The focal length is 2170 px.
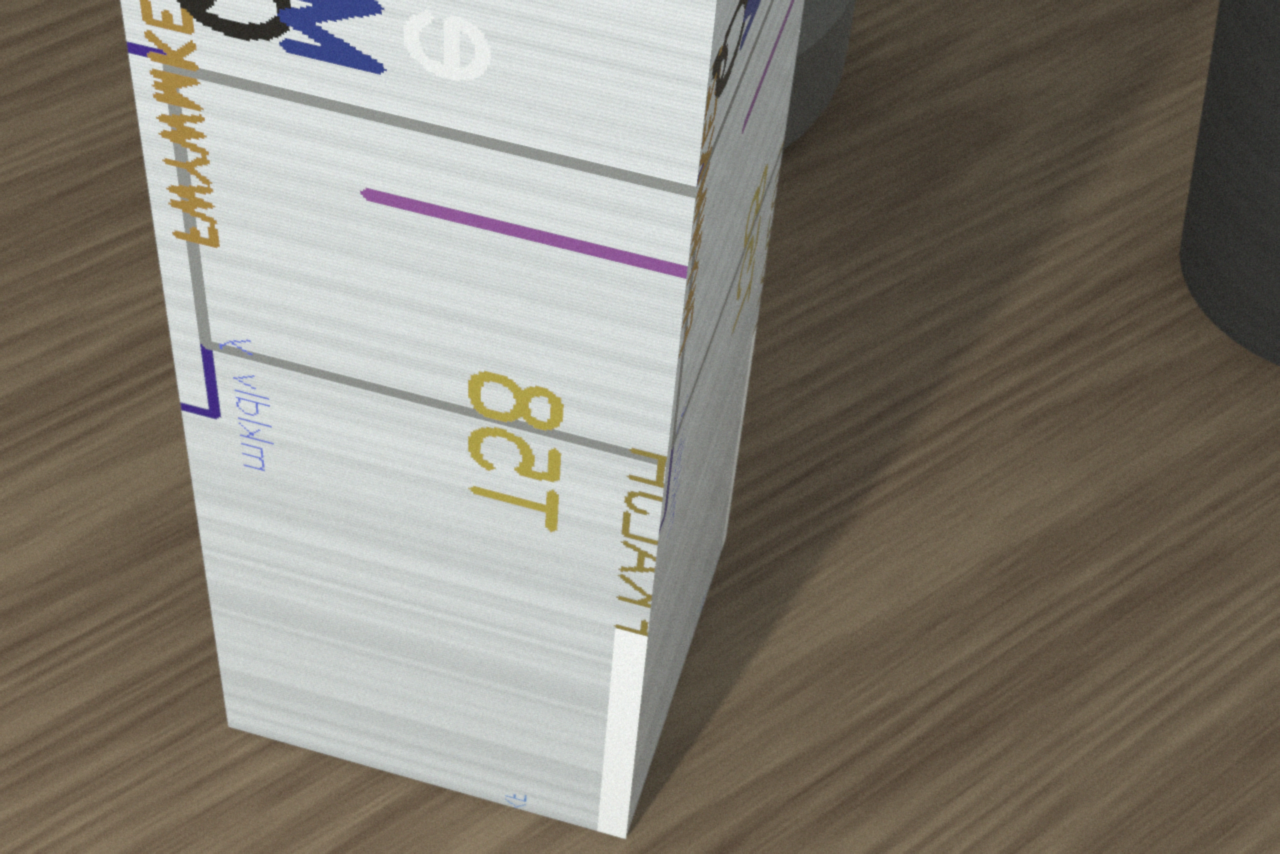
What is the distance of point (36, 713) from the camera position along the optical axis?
390 mm

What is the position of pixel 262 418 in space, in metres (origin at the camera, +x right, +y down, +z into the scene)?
(-0.056, -0.001, 0.321)

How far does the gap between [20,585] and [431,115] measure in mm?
181

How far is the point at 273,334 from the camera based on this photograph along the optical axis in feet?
1.004

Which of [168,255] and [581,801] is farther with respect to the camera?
[581,801]

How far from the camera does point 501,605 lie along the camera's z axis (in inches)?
13.33

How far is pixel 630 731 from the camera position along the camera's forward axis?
0.354 meters

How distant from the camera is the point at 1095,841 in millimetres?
386

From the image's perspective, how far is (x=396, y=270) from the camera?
0.949 feet

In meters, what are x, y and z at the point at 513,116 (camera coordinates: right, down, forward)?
(-0.015, -0.038, 0.263)

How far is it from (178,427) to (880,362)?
0.480 ft

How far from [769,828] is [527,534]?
0.297 ft

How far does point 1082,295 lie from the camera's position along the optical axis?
0.477 metres

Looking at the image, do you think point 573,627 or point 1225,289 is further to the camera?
point 1225,289

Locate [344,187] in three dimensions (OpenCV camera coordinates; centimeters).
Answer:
(-3.8, -3.1, 28.1)

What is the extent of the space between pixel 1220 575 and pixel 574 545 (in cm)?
16.3

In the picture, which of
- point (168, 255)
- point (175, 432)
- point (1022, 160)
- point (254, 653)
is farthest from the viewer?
point (1022, 160)

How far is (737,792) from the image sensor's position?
38.8 centimetres

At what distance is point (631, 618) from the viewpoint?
0.332 meters

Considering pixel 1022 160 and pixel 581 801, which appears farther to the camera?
pixel 1022 160

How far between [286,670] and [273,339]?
84 mm

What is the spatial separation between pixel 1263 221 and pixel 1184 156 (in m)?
0.072

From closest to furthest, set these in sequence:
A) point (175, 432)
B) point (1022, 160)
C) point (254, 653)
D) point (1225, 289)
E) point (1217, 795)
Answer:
point (254, 653) → point (1217, 795) → point (175, 432) → point (1225, 289) → point (1022, 160)
